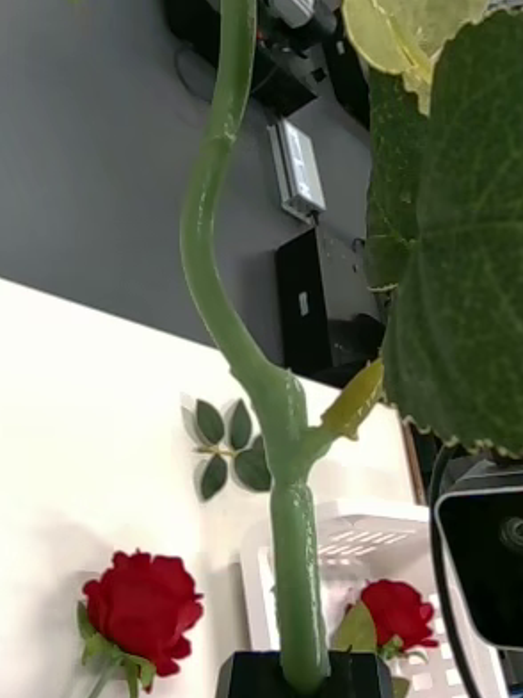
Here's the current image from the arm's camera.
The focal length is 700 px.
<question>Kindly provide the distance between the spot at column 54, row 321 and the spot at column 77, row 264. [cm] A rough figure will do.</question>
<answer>Best guess: 116 centimeters.</answer>
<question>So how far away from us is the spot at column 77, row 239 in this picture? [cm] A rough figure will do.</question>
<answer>About 172 centimeters from the camera.</answer>
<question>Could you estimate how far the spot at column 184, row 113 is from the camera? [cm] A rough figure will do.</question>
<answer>The spot at column 184, row 113 sits about 233 centimeters away.</answer>
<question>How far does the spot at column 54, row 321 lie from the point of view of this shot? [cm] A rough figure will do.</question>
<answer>Depth: 57 centimeters.</answer>
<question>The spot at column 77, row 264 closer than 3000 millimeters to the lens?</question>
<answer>Yes</answer>
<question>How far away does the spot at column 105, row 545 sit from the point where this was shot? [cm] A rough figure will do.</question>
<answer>53 centimeters.</answer>
